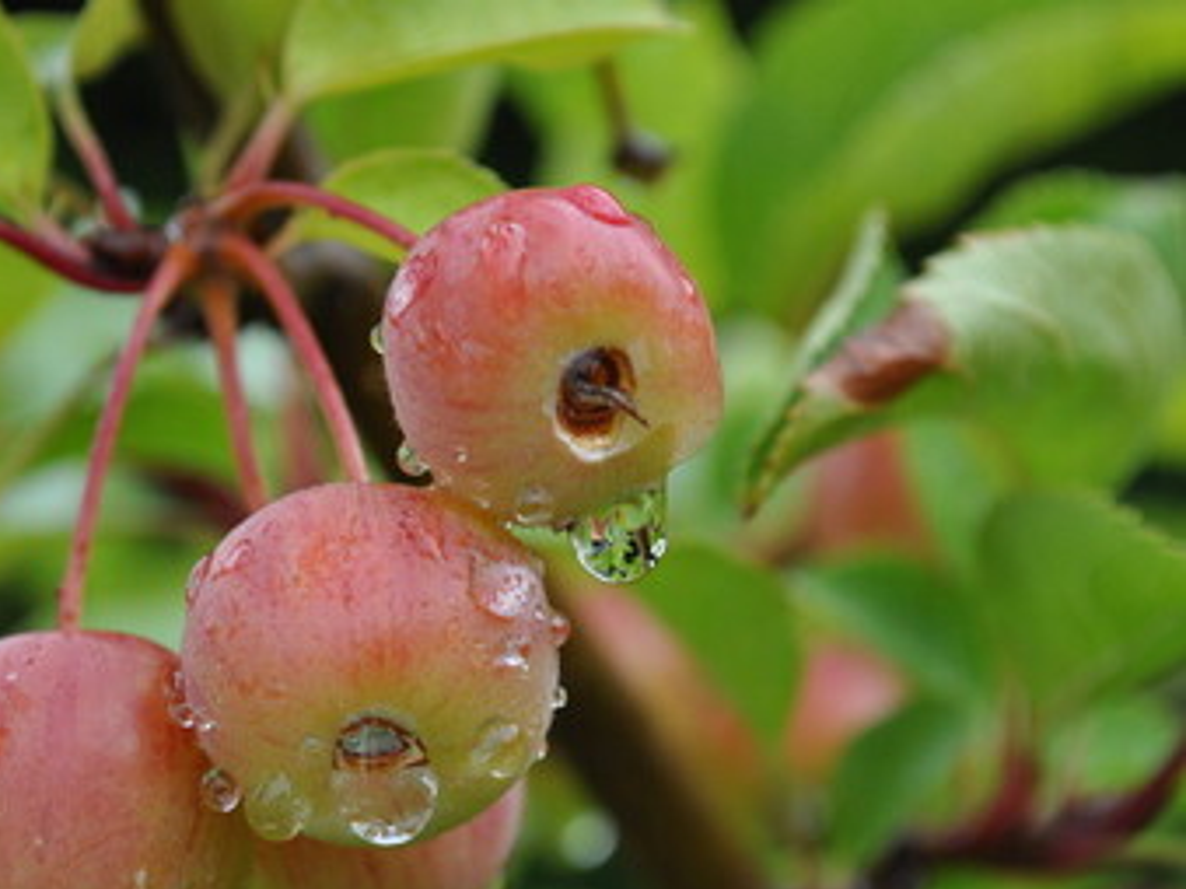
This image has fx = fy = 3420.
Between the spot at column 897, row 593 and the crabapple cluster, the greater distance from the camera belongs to the spot at column 897, row 593.
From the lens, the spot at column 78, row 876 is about 22.7 centimetres away.
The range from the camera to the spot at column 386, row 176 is 25.5 centimetres.
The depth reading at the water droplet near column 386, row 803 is 22.5 centimetres.
